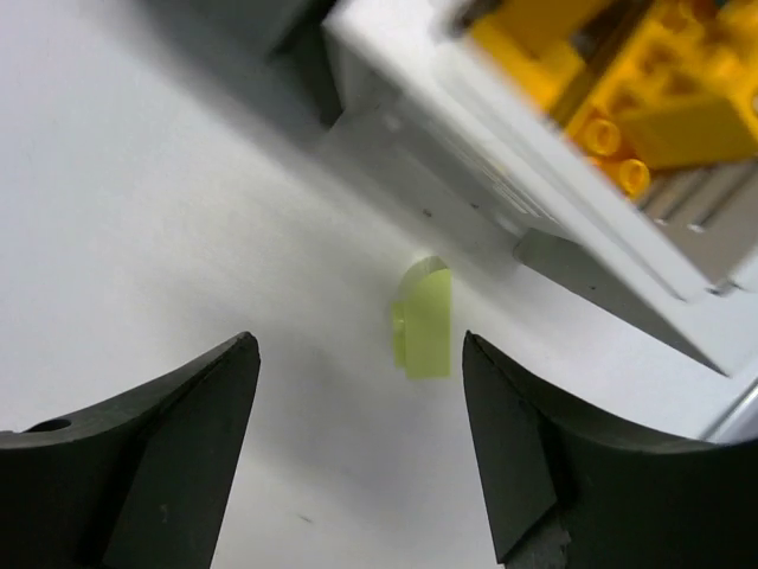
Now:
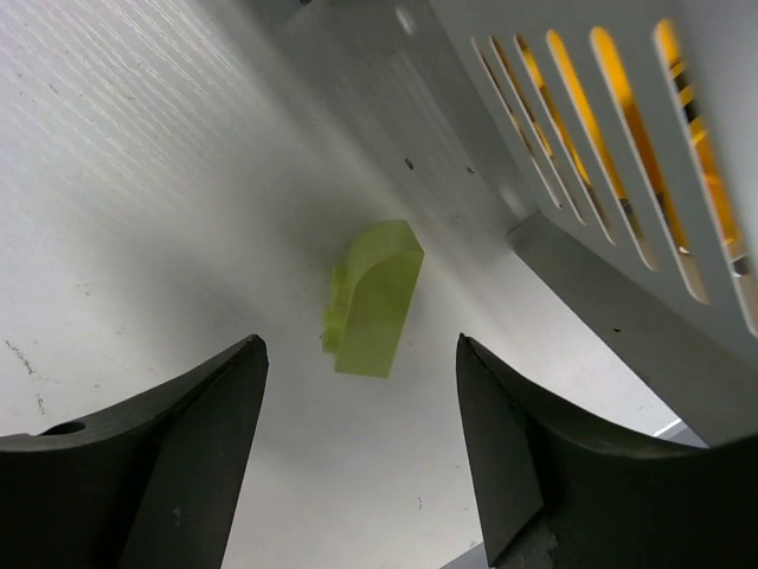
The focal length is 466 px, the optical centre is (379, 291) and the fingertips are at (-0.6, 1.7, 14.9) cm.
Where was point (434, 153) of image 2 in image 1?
[441, 200]
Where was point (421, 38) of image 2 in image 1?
[406, 128]
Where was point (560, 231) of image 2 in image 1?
[548, 236]
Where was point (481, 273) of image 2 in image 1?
[503, 286]
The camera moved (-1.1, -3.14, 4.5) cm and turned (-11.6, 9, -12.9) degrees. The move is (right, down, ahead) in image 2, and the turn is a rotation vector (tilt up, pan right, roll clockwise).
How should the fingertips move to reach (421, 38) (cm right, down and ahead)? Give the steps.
Match in image 1: (406, 128)
Lens distortion: small
Corrected for the turn = (406, 128) rotated by (11.6, -9, 12.9) degrees = (383, 17)
Disparity in x = 383 - 421 = -38 px
Pixels from centre = 383 - 379 = 4 px
Depth = (focal length × move right - pixels from centre × move ahead) / disparity = (466 × (-1.1) - 4 × 4.5) / (-38) = (-512.6 - 18) / (-38) = -530.6 / (-38) = 14.0 cm
Right of the camera = (x - centre x) × depth / focal length = (421 - 379) × 14.0 / 466 = 1.3 cm
Down from the camera = (y - centre y) × depth / focal length = (38 - 291) × 14.0 / 466 = -7.6 cm
From the fingertips = (right, down, depth) - fingertips = (1.3, -7.6, 14.0) - (-0.6, 1.7, 14.9) = (1.9, -9.3, -0.9) cm
Would closing now pinch that exact spot? no
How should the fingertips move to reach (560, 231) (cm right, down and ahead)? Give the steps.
Match in image 1: (548, 236)
Lens distortion: small
Corrected for the turn = (548, 236) rotated by (11.6, -9, 12.9) degrees = (492, 174)
Disparity in x = 492 - 560 = -68 px
Pixels from centre = 492 - 379 = 113 px
Depth = (focal length × move right - pixels from centre × move ahead) / disparity = (466 × (-1.1) - 113 × 4.5) / (-68) = (-512.6 - 508.5) / (-68) = -1021.1 / (-68) = 15.0 cm
Right of the camera = (x - centre x) × depth / focal length = (560 - 379) × 15.0 / 466 = 5.8 cm
Down from the camera = (y - centre y) × depth / focal length = (231 - 291) × 15.0 / 466 = -1.9 cm
From the fingertips = (right, down, depth) - fingertips = (5.8, -1.9, 15.0) - (-0.6, 1.7, 14.9) = (6.4, -3.6, 0.1) cm
Would closing now pinch that exact spot? no
